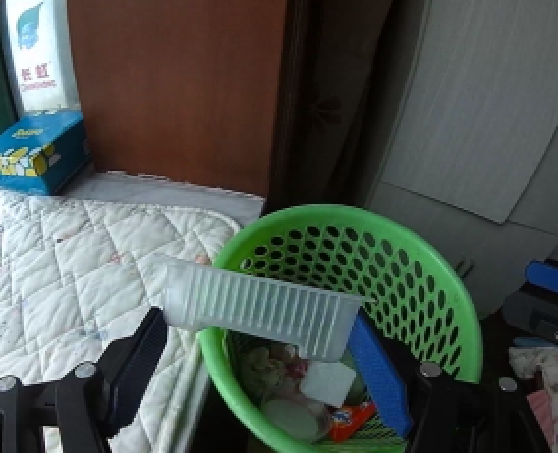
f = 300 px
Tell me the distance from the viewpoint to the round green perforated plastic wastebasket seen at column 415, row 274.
Approximately 32.3cm.

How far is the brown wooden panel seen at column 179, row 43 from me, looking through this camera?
27.9cm.

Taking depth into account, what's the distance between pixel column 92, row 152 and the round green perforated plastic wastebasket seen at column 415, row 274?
It's about 50.4cm.

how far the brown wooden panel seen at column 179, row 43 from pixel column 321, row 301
32.1cm

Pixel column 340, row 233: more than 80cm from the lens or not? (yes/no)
no

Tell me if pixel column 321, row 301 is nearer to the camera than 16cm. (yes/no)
yes

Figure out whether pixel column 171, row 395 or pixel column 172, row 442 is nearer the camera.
Should be pixel column 172, row 442.

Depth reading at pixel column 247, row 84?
Roughly 30.7cm from the viewpoint.

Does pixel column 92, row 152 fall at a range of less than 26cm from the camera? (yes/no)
no

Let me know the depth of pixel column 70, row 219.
It's roughly 33.9cm from the lens.

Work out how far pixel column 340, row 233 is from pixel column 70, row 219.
About 36.3cm.

